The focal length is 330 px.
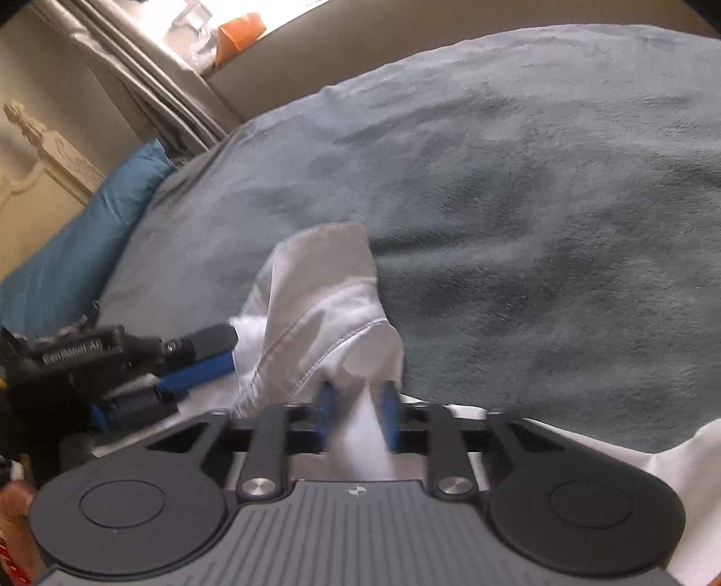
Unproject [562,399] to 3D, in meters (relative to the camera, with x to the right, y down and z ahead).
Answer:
(0.099, 0.042, 0.138)

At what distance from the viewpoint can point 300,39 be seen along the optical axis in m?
0.92

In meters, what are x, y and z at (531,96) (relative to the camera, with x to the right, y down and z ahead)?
(0.170, -0.210, 0.247)

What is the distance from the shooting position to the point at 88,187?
3.036 ft

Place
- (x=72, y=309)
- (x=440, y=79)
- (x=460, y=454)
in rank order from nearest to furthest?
(x=460, y=454)
(x=440, y=79)
(x=72, y=309)

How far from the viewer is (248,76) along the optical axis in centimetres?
107.4

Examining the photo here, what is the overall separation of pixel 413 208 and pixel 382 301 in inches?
3.22

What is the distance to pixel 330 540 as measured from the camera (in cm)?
4.4

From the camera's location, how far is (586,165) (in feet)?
0.61

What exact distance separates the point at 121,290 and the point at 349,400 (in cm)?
59.3

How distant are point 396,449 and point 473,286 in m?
0.13

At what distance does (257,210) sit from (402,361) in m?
0.27

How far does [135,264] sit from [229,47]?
42.86 inches

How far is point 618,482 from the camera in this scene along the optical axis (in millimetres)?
49

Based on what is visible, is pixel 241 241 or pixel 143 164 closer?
pixel 241 241

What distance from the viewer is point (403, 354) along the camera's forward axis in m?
0.18

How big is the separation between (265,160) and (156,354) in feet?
1.26

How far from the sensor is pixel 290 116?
0.51 m

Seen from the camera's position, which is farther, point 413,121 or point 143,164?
point 143,164

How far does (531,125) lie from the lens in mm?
230

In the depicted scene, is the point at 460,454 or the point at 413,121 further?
the point at 413,121

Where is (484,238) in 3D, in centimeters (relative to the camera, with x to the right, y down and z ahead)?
(8.2, -4.8, 20.6)

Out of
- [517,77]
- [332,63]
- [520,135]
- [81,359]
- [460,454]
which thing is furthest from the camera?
[332,63]
